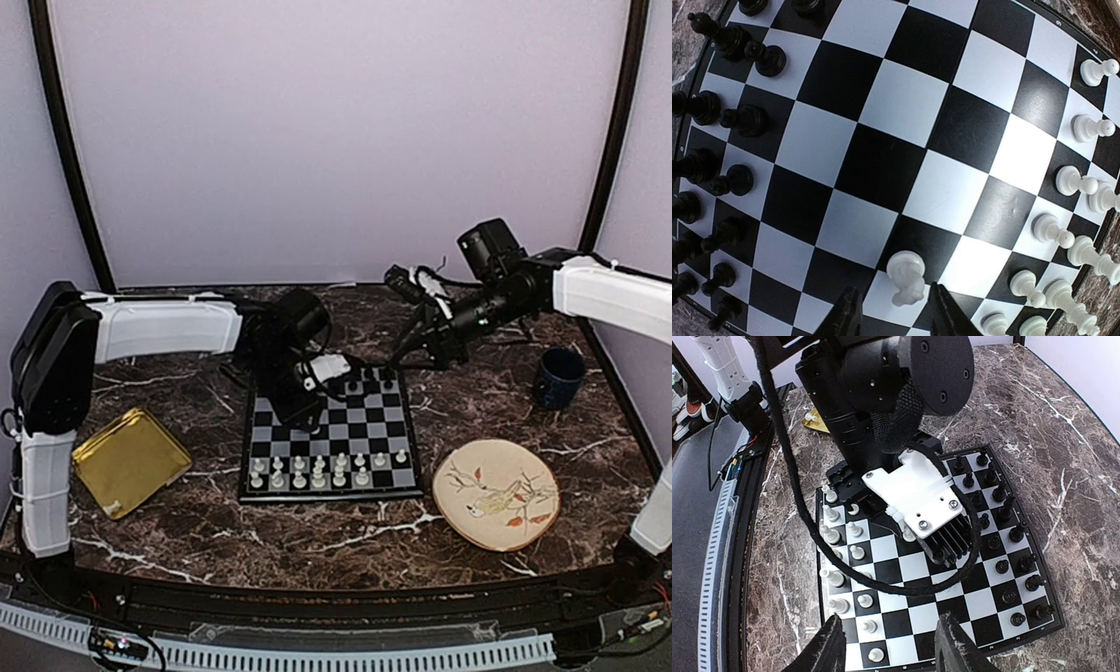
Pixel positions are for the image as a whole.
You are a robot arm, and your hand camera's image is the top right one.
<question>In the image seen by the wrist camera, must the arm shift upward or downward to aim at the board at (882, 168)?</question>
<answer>up</answer>
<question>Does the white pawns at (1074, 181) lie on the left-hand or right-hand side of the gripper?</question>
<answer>right</answer>
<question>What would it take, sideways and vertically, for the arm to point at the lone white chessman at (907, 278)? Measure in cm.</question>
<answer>right 0.5 cm / up 0.6 cm</answer>
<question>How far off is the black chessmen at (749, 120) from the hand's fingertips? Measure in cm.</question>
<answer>10.1 cm</answer>
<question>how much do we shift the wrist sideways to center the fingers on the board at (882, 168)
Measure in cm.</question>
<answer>left 0.6 cm</answer>
